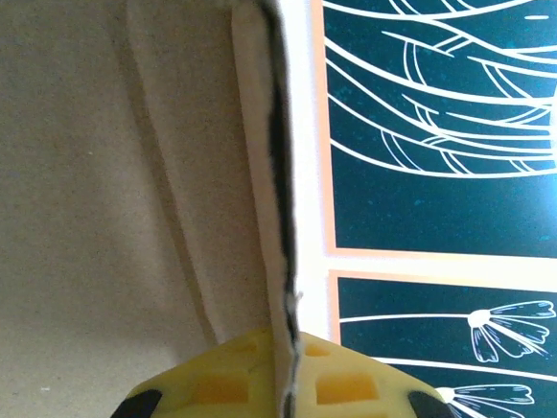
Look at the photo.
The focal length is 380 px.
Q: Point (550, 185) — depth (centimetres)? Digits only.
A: 36.1
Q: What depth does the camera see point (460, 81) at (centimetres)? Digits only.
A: 34.1
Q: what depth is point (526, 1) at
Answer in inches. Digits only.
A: 12.0
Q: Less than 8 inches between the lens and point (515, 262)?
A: Nope
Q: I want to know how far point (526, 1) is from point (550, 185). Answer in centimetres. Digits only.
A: 16.5
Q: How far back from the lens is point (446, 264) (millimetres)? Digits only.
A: 426
